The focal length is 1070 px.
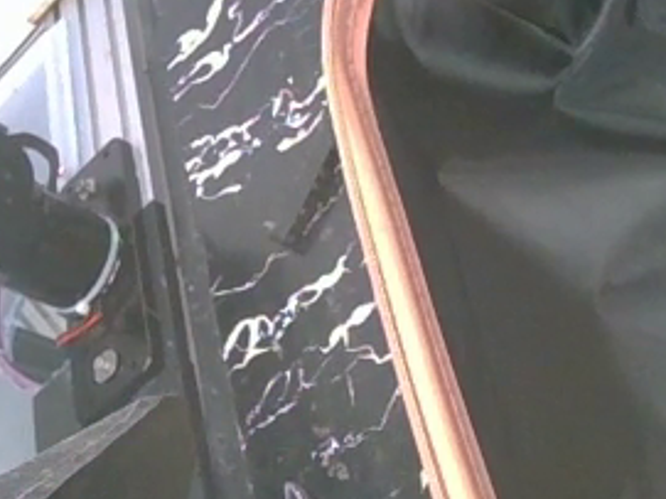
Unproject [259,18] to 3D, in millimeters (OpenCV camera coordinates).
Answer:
(-43, -144, 687)

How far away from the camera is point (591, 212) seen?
1.302 feet

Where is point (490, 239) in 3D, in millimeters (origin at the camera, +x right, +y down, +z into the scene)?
(60, -4, 394)

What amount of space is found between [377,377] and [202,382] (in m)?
0.13

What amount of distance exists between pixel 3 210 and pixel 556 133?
12.82 inches

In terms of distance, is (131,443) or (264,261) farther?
(264,261)

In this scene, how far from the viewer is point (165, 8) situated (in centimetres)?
78.1

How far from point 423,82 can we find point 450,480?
194 millimetres

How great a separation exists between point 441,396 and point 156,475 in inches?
7.12

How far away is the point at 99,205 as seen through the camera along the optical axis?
72.7 centimetres

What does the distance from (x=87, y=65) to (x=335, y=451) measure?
17.65 inches

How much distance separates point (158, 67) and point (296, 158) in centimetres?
19.8

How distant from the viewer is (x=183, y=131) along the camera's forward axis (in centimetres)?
69.9

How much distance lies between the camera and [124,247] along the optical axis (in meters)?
0.68

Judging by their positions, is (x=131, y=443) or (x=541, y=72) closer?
(x=131, y=443)

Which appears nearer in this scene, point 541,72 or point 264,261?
point 541,72

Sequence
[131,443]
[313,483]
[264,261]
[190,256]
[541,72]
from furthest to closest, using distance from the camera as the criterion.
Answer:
[190,256], [264,261], [313,483], [541,72], [131,443]

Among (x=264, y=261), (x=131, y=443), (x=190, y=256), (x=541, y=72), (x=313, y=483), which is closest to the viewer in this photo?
(x=131, y=443)

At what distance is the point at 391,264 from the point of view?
0.34 metres

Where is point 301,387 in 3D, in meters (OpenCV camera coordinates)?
(-0.014, 0.067, 0.527)

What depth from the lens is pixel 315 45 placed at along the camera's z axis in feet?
2.07

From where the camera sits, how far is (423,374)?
31.5cm

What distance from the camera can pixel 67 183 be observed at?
0.78 m
